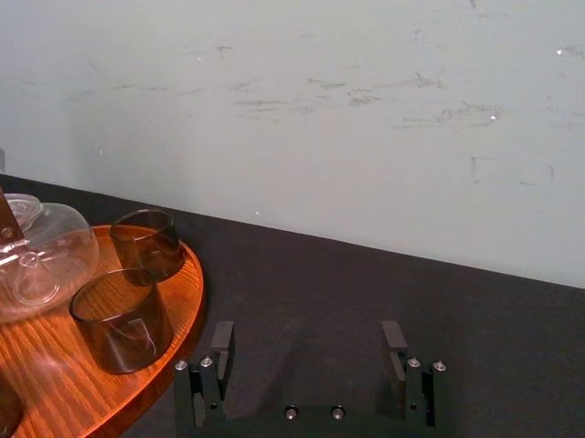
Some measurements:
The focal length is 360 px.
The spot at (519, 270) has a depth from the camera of thirty-seven centimetres.
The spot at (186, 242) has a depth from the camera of forty-seven centimetres.
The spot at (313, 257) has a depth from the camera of forty-one centimetres.
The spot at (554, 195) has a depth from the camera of thirty-three centimetres.
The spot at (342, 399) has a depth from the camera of twenty-six centimetres.
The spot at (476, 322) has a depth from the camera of thirty-one centimetres.
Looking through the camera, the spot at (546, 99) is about thirty centimetres away.
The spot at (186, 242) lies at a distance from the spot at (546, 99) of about forty-one centimetres.
